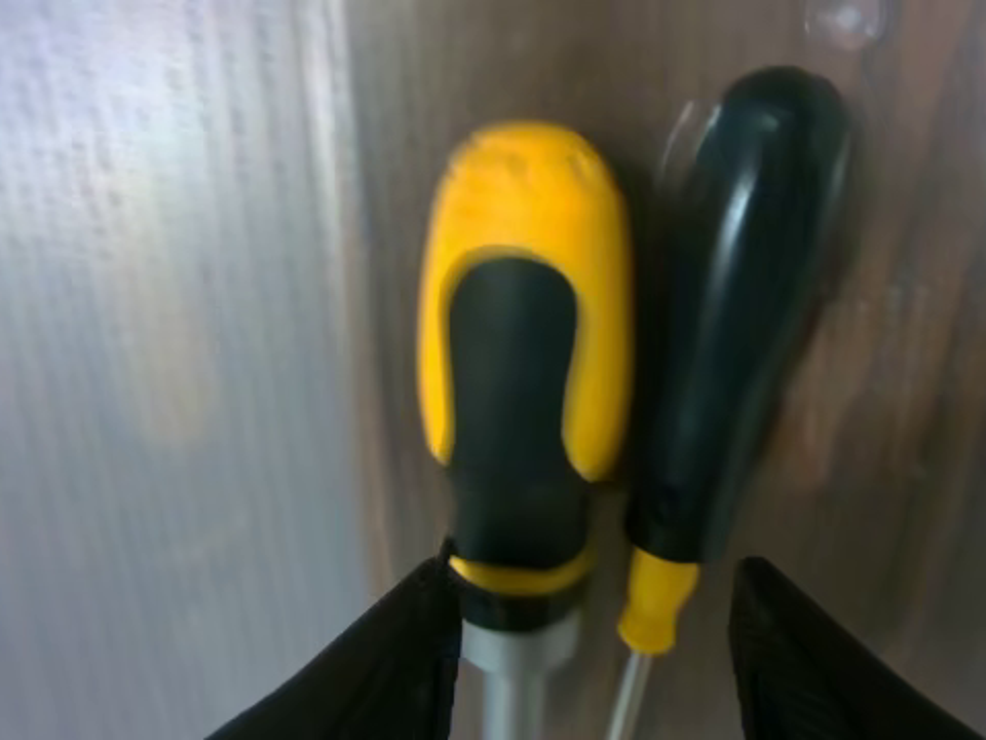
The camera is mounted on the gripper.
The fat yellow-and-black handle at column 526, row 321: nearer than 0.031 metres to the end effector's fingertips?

Nope

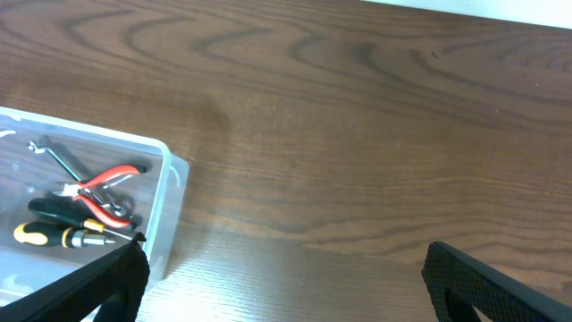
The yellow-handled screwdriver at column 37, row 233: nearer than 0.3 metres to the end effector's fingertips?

Nope

